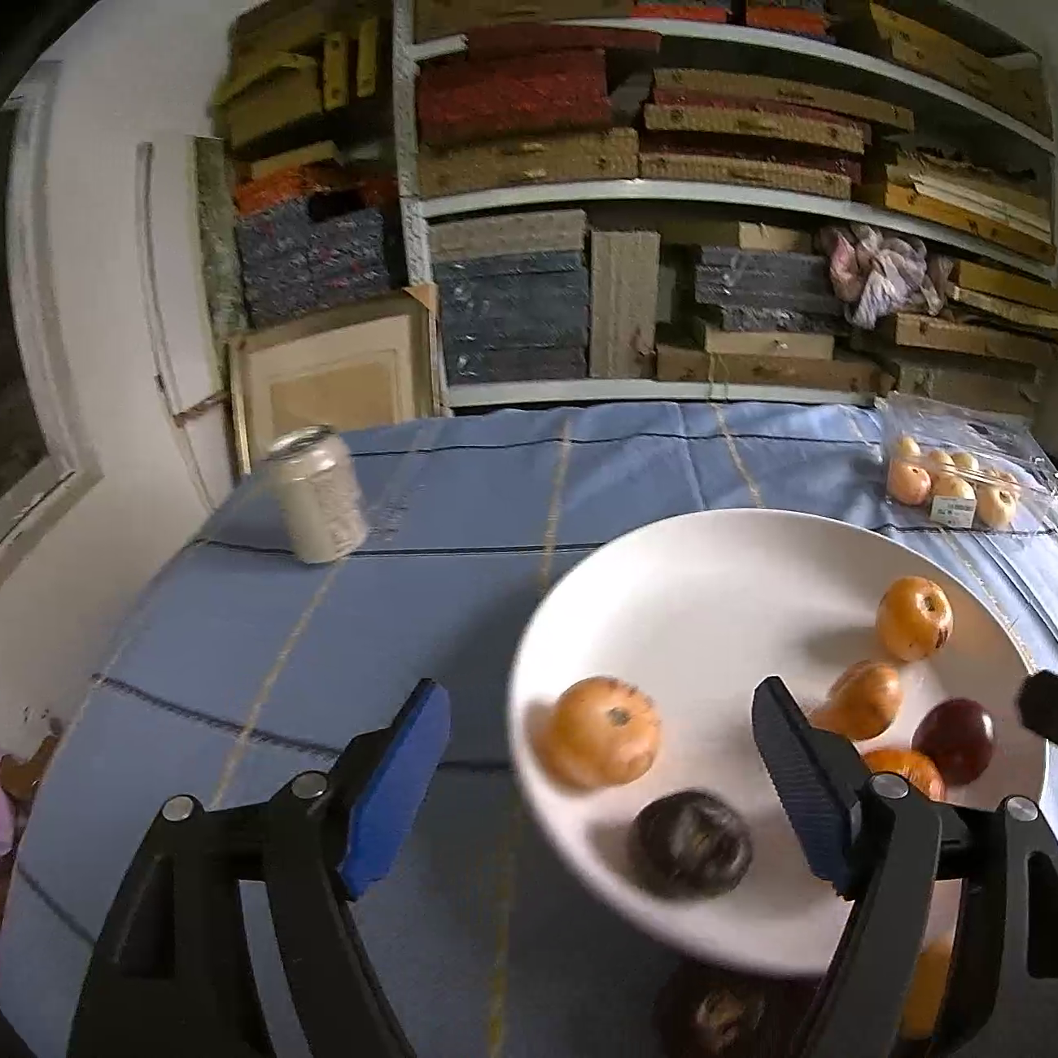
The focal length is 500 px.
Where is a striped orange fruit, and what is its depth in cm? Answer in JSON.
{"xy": [606, 731], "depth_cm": 17.6}
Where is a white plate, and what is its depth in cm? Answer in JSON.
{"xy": [682, 570], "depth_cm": 28.6}
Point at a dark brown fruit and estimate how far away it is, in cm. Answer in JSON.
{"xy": [692, 843], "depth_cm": 14.8}
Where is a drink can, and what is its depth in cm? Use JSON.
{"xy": [317, 505], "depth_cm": 30.5}
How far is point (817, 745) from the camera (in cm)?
8.1
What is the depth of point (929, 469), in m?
0.371
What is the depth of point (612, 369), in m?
1.256
